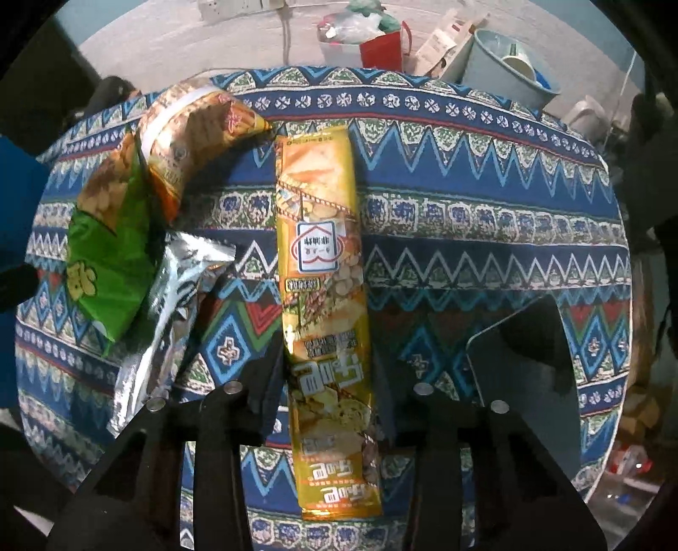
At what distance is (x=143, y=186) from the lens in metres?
0.120

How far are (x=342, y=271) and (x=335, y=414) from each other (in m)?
0.062

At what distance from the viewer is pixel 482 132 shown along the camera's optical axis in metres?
0.138

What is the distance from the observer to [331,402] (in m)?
0.100

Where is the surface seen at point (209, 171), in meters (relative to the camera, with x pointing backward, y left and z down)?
(-0.156, 0.081, -0.070)

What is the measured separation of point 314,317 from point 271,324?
0.045 m

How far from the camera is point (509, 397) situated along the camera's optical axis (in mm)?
115

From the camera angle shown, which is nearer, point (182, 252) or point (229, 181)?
point (182, 252)

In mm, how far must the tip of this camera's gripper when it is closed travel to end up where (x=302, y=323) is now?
29

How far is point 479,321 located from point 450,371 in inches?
1.32

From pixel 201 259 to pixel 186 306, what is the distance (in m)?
0.028

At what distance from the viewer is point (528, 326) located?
12.1 centimetres

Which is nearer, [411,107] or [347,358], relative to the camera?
[347,358]

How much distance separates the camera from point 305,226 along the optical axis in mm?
117

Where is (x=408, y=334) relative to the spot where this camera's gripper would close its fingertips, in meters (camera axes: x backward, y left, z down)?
(-0.008, -0.043, -0.003)

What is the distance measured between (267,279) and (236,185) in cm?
6.5

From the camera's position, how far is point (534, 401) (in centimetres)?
11.1

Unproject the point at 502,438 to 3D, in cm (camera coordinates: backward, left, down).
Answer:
(-4.9, -4.8, 4.5)

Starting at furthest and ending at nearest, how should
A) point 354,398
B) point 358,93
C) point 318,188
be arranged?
point 358,93 → point 318,188 → point 354,398

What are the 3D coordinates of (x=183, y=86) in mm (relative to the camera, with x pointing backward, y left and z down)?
(-111, 89, -115)

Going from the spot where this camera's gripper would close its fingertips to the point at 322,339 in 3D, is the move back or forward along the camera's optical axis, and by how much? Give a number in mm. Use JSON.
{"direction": "back", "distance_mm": 24}

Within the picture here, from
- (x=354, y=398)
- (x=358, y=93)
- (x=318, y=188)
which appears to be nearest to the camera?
(x=354, y=398)

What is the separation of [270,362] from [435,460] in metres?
0.065

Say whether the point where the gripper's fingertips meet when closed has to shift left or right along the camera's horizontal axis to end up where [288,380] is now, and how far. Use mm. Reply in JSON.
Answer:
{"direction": "left", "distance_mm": 18}

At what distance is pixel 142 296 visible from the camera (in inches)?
4.58

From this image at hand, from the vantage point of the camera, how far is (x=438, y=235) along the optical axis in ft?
0.473

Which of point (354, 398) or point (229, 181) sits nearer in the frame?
point (354, 398)
